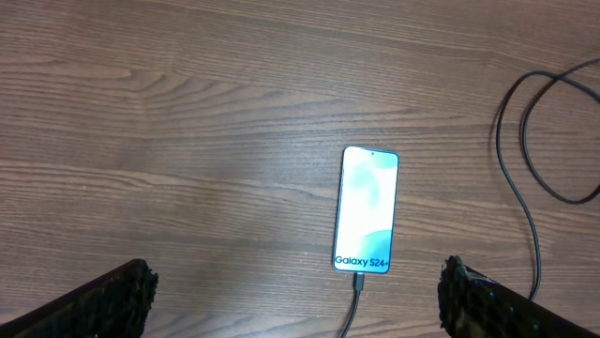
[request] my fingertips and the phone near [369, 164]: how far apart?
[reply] The phone near [369, 164] is 32.0 cm away.
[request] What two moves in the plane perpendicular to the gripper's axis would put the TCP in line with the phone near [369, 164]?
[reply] The gripper should go 9.1 cm to the right and 9.8 cm down.
